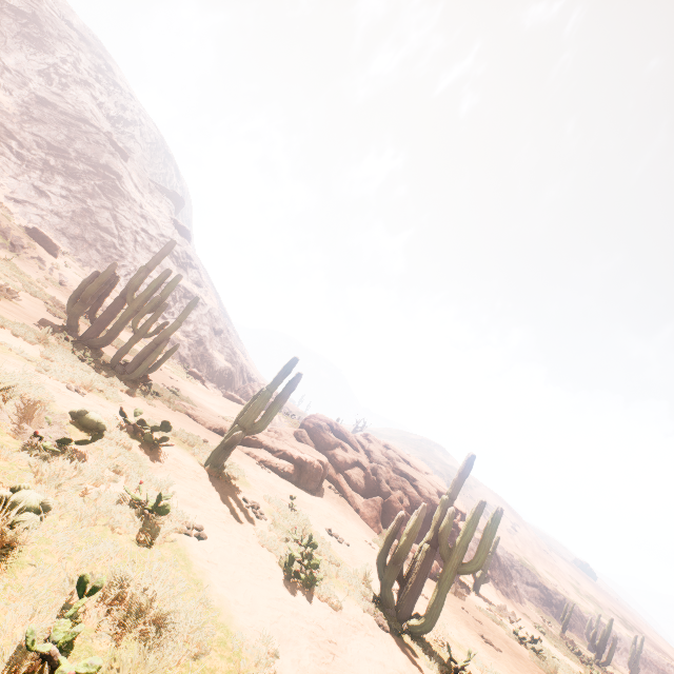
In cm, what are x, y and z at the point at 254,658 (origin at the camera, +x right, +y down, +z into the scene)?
(-82, 319, 334)

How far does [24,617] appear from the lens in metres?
2.28

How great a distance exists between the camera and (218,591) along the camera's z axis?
402 centimetres

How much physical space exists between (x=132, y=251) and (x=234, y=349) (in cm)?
1970

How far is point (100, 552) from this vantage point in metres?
3.33

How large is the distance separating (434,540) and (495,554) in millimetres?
31597

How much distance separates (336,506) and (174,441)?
368 inches

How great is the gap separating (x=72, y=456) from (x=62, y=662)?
335cm

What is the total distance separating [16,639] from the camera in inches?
79.9

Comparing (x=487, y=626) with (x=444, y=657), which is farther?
(x=487, y=626)

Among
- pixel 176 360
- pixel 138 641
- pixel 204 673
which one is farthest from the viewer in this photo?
pixel 176 360

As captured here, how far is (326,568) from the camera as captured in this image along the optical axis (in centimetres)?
688

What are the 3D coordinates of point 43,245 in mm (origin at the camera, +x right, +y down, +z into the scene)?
(-21023, -6530, 24156)

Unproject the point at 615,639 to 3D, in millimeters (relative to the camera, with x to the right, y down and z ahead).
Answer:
(22653, 24623, 27406)

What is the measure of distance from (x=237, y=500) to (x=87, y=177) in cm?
5089

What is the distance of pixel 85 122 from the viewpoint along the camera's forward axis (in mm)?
51438

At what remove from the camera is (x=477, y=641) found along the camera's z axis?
940cm

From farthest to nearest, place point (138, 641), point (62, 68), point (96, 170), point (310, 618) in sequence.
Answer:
point (62, 68) → point (96, 170) → point (310, 618) → point (138, 641)

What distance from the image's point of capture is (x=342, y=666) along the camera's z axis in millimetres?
4250

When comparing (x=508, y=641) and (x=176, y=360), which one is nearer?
(x=508, y=641)

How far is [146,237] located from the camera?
1823 inches

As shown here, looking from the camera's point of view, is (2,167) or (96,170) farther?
(96,170)

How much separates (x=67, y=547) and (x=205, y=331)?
45238 millimetres
